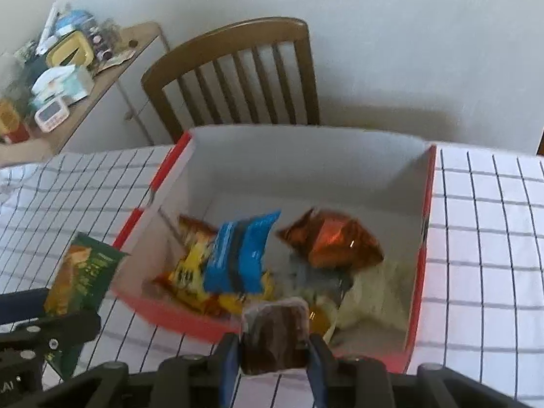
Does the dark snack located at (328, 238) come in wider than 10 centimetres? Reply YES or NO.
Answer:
NO.
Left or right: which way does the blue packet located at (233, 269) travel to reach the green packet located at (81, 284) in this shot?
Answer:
left
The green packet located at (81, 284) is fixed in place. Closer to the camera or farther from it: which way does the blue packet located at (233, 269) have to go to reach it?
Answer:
closer
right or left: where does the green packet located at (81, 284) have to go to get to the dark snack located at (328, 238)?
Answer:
right
